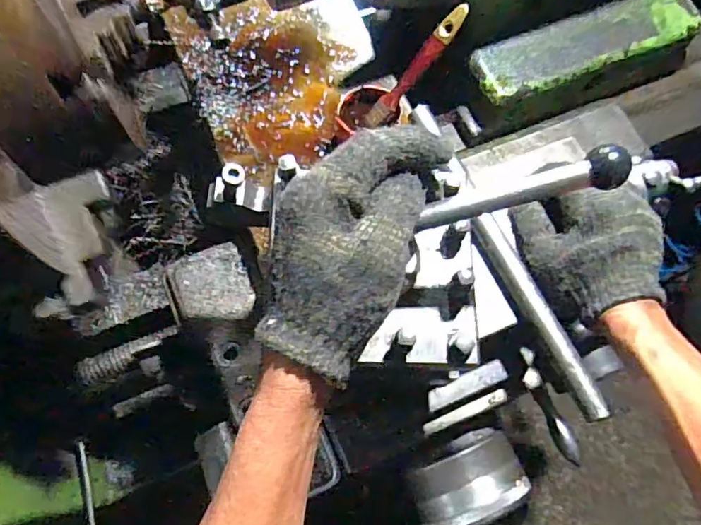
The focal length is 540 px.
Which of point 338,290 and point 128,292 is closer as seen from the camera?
point 338,290

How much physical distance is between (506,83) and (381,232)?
0.443 metres

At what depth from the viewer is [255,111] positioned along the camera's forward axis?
1.921 feet

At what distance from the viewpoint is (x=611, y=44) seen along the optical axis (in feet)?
2.148

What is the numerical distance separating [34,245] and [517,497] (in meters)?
0.445

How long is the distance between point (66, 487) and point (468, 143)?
2.371ft

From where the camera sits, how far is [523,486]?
489 mm

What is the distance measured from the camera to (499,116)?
0.655 m

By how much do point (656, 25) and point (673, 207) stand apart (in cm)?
64.3

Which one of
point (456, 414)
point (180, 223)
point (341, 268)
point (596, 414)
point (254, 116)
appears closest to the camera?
point (341, 268)

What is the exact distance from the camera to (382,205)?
27.8 cm

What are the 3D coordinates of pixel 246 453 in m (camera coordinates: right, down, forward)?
(-0.054, 0.098, 0.279)

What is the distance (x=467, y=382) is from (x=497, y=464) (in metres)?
0.082

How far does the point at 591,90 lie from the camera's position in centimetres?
67.3

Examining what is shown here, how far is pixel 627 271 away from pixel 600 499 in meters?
1.111

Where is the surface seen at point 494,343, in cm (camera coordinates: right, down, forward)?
(13.3, 7.5, 50.5)

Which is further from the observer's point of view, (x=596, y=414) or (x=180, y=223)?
(x=180, y=223)

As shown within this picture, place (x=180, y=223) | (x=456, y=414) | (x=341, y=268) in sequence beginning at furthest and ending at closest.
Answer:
(x=180, y=223)
(x=456, y=414)
(x=341, y=268)

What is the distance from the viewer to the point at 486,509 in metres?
0.477

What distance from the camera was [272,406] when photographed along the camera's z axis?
0.914ft

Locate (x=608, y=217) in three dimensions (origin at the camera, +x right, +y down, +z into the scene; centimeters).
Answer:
(19.7, -3.5, 42.0)

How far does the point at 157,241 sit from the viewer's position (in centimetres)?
71.2

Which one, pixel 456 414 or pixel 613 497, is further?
pixel 613 497
